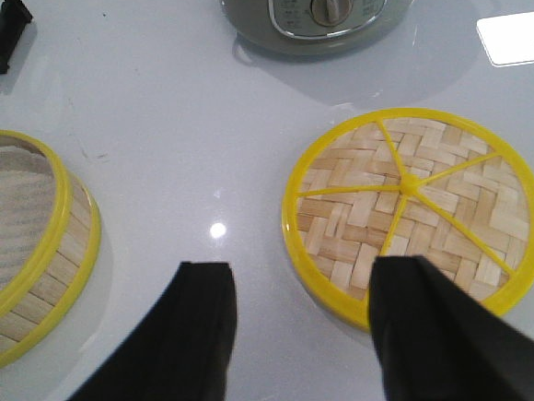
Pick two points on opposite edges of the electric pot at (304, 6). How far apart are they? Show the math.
Physical span ≈ 21.2 cm
Edge pixels: (222, 6), (408, 6)
Span in the image = 408 − 222 = 186 px
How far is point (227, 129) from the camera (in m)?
0.497
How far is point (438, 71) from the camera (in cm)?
50.6
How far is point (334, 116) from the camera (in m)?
0.488
